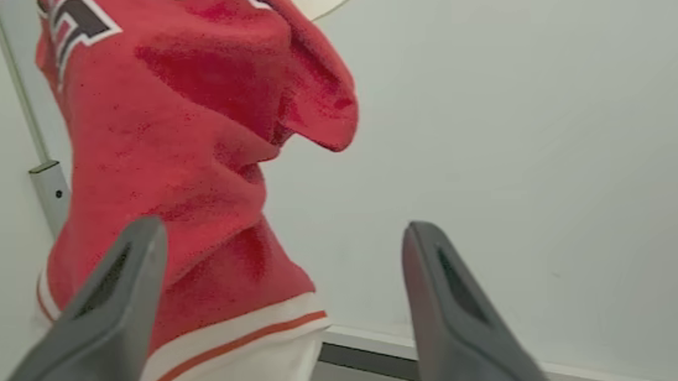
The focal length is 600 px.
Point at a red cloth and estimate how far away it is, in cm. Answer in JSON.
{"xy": [191, 67], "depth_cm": 18.4}
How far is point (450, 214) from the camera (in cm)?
72.7
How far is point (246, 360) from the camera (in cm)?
19.0
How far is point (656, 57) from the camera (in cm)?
54.8
